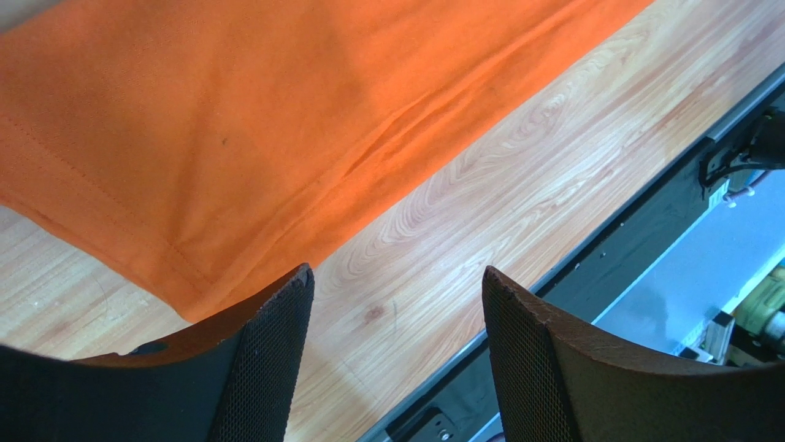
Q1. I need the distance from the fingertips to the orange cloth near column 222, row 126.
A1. About 4.2 inches.

